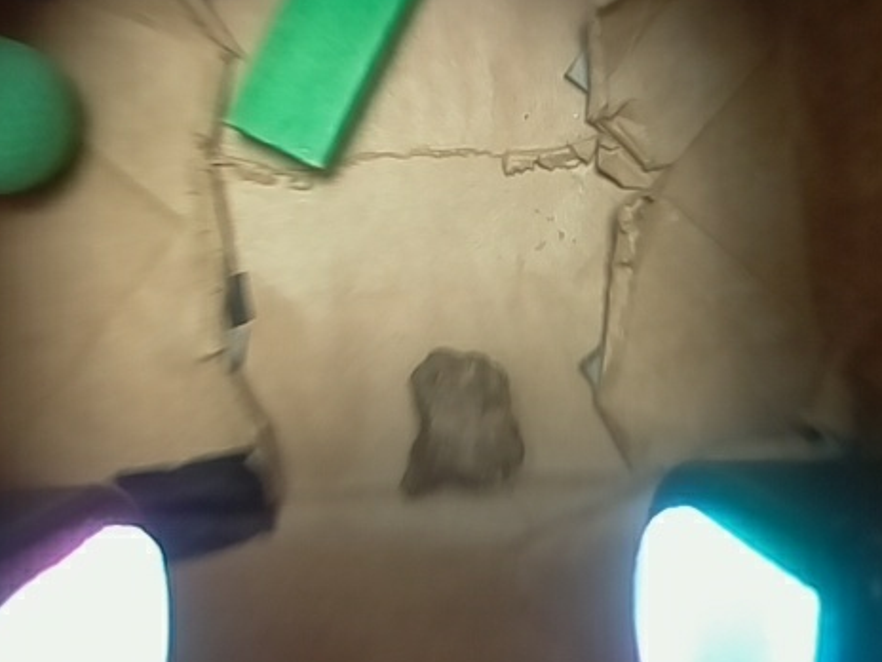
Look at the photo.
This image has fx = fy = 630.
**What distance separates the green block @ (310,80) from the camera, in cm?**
16.0 cm

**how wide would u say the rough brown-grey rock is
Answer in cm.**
2.3 cm

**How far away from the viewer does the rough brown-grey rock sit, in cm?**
14.8 cm

